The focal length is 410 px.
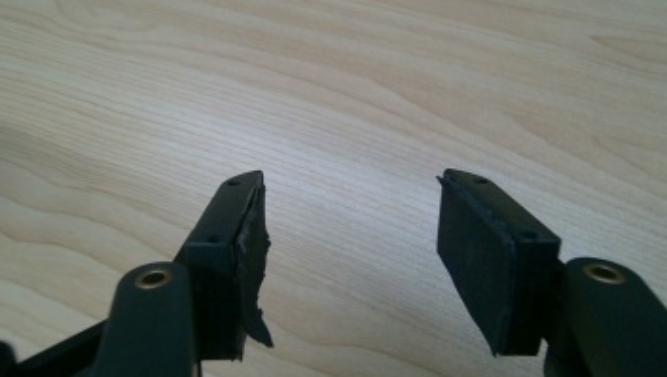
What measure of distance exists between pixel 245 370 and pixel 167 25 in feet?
0.593

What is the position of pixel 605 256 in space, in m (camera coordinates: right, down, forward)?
(0.092, 0.023, 0.143)

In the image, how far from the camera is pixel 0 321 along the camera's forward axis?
153 mm

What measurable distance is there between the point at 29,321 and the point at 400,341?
0.450ft

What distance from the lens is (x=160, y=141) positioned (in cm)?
18.4

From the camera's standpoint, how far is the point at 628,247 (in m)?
0.144

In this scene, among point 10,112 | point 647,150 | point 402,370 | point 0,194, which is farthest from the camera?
point 10,112

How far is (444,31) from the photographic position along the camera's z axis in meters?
0.196

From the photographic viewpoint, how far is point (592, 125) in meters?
0.166

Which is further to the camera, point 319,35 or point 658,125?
point 319,35

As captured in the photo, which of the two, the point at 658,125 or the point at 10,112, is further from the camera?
the point at 10,112

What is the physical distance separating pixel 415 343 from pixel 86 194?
148 mm

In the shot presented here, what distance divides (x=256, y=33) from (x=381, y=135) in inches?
3.57

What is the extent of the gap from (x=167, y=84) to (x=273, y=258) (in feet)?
0.353

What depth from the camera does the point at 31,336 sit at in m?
0.149

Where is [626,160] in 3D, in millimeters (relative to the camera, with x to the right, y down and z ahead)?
(110, -11, 158)

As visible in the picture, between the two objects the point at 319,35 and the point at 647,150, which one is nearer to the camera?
the point at 647,150

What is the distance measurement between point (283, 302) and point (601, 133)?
139mm

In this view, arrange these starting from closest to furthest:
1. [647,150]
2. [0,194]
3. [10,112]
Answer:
[647,150] → [0,194] → [10,112]

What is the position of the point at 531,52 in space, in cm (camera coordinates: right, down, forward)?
(8.9, -6.1, 18.5)

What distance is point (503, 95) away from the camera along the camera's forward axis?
0.176 meters

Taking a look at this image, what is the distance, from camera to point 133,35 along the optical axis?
0.218 meters

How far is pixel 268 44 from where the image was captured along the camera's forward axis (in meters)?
0.204
